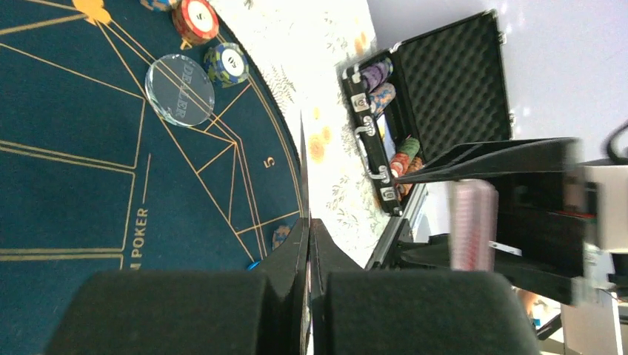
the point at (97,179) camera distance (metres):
0.226
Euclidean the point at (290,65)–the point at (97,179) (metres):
0.291
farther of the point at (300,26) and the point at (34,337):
point at (300,26)
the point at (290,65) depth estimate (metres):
0.438
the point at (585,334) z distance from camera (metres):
1.001
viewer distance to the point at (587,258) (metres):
0.213
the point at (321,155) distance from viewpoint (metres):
0.478
